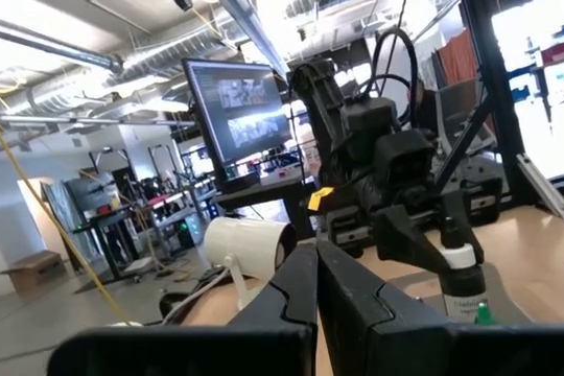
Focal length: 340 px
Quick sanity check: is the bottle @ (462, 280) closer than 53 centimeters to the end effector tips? yes
